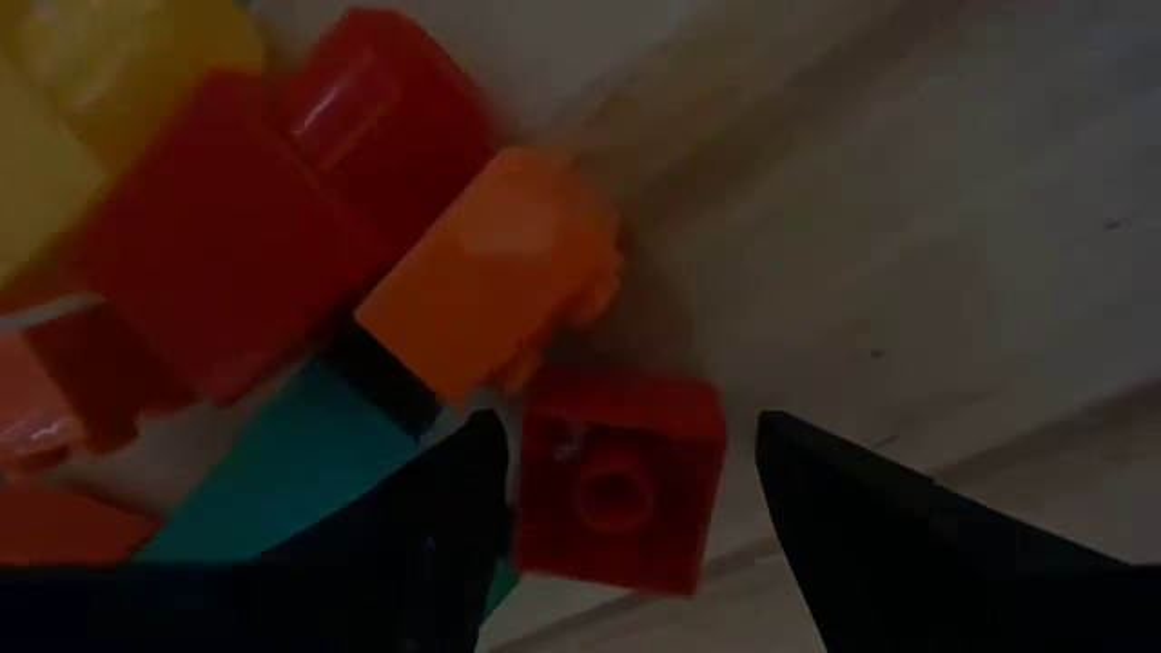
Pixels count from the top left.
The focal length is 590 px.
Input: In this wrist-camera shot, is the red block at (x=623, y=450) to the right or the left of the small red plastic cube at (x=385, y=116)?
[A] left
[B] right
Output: B
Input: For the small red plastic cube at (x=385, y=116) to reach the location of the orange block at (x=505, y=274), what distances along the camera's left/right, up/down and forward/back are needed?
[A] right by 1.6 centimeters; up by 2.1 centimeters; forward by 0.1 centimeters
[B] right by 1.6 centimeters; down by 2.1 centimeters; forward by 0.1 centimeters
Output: B
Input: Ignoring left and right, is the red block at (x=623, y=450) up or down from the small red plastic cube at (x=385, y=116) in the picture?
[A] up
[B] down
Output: B
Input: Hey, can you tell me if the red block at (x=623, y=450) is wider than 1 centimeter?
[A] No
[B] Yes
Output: B
